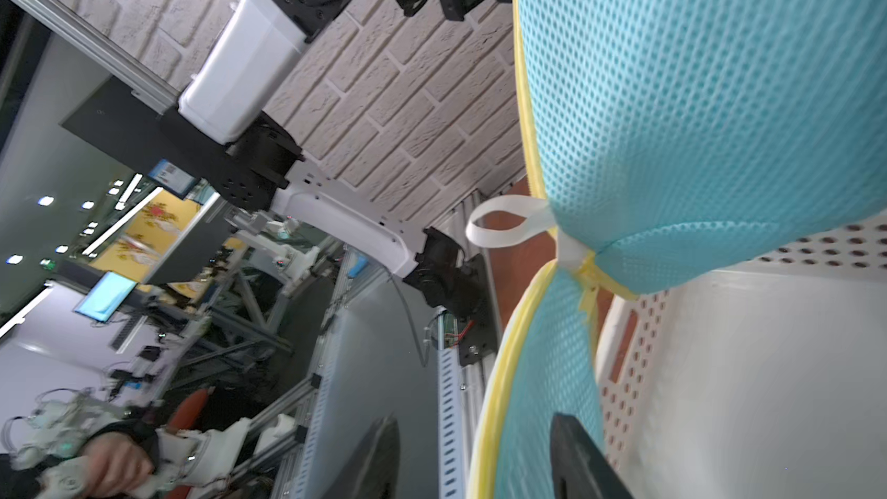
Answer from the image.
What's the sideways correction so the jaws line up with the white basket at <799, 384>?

Approximately 0.245 metres right.

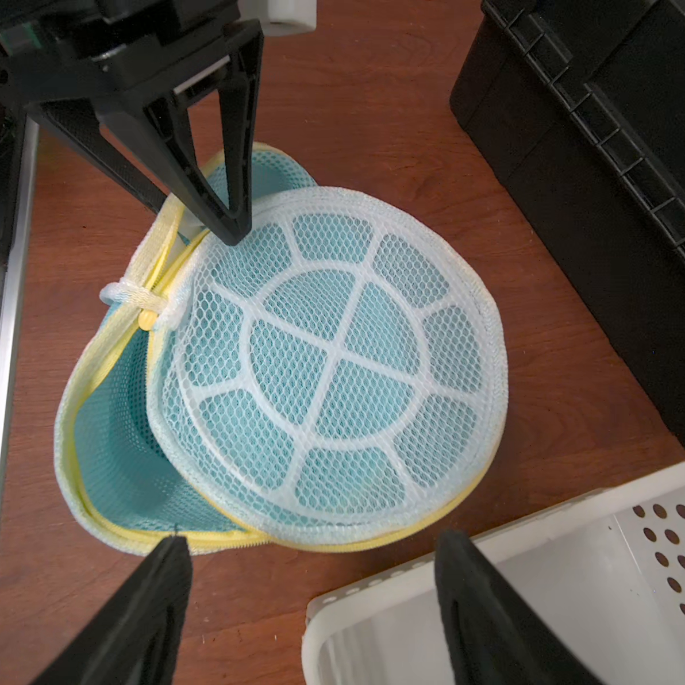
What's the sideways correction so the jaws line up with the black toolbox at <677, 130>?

Approximately 0.231 metres right.

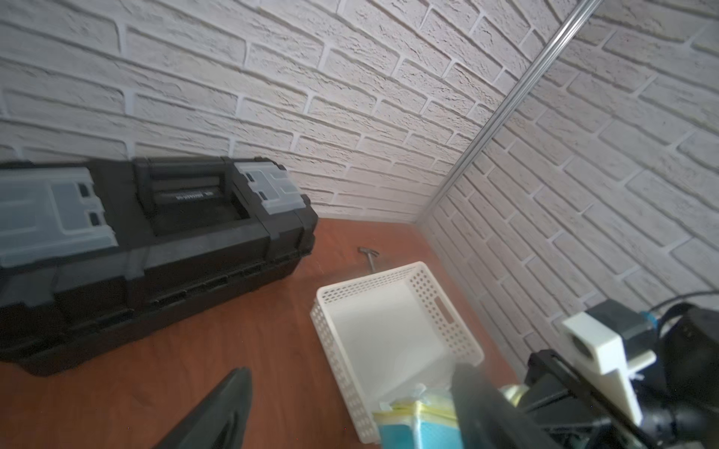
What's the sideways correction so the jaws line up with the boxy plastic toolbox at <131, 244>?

Approximately 0.265 metres left.

